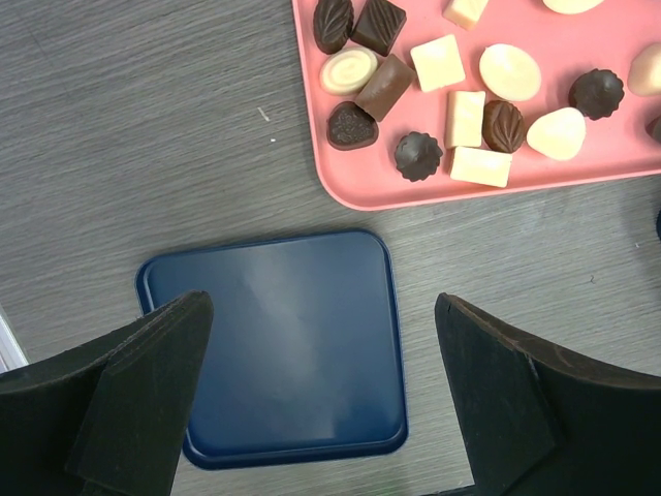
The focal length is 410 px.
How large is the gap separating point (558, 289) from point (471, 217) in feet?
0.282

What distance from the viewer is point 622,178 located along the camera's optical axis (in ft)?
0.889

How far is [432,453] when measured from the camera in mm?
332

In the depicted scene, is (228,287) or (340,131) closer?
(340,131)

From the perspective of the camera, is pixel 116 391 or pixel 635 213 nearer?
pixel 116 391

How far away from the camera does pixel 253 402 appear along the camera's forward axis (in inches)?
12.80

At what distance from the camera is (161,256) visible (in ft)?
0.962

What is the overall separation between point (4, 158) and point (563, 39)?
1.244 feet

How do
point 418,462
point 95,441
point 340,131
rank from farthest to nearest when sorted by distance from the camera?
1. point 418,462
2. point 340,131
3. point 95,441

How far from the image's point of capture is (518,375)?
0.281 ft

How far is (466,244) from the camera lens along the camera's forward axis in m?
0.286

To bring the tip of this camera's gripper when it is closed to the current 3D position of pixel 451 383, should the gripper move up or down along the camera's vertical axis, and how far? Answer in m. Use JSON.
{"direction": "down", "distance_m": 0.025}

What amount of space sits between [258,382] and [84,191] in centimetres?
19.1

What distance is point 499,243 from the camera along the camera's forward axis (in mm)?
285

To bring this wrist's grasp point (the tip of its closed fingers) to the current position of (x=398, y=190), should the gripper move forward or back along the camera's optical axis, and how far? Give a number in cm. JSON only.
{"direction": "forward", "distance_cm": 12.4}

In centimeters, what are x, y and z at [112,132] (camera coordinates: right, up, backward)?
(-14.9, 8.0, -27.4)

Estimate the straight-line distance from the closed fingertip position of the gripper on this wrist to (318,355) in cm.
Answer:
17.5

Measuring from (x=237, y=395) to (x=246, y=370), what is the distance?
2.4 cm

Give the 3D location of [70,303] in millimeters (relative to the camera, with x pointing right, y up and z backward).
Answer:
(-200, -41, -308)

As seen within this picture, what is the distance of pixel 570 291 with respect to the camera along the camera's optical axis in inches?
11.53

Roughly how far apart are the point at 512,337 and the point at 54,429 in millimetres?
95

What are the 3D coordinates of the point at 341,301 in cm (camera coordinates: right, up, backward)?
(0.7, -3.8, -30.0)

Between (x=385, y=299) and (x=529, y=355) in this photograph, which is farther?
(x=385, y=299)

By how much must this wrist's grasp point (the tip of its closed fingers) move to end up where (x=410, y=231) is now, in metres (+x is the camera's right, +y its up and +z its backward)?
(0.059, 0.031, -0.136)

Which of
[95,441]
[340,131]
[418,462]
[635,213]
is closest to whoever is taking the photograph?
[95,441]

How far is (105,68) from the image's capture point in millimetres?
263

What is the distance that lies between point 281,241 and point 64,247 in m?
0.162
